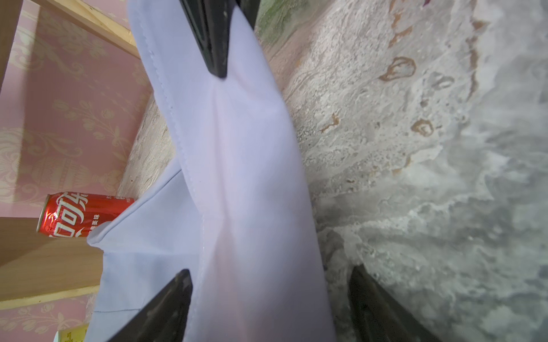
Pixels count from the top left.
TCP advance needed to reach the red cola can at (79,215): 162 mm
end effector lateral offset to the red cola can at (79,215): left 285 mm
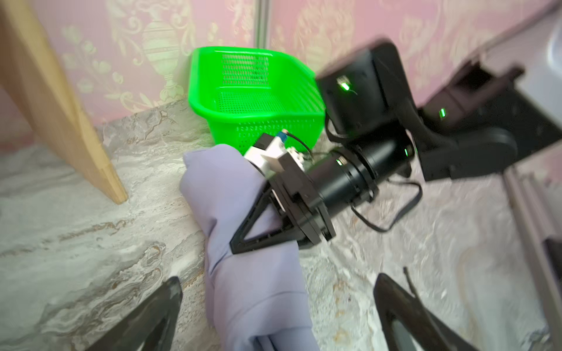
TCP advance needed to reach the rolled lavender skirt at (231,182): 127 mm
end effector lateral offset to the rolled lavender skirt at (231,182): left 52 mm
